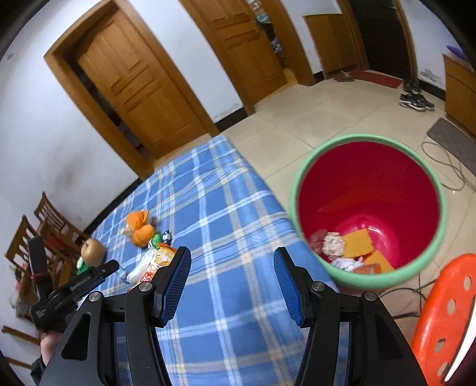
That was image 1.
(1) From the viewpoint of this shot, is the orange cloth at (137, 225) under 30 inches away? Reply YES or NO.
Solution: YES
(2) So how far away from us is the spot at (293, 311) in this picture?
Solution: 2.8 inches
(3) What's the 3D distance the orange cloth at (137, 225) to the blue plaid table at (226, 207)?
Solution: 6.3 inches
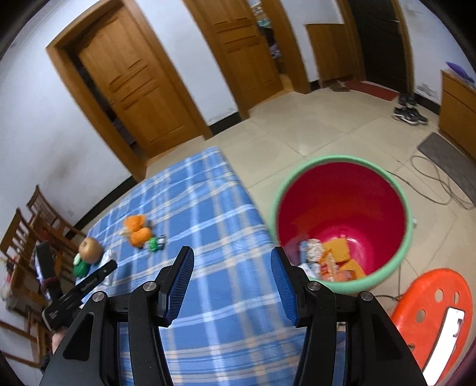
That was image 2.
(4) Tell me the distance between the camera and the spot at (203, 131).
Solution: 71.0 inches
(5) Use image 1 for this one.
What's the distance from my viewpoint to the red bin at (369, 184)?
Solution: 11.5 inches
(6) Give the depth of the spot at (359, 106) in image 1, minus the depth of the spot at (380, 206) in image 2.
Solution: 33.3 inches
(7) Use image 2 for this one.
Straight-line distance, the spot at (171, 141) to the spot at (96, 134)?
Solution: 35.9 inches
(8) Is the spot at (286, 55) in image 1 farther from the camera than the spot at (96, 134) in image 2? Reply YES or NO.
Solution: YES
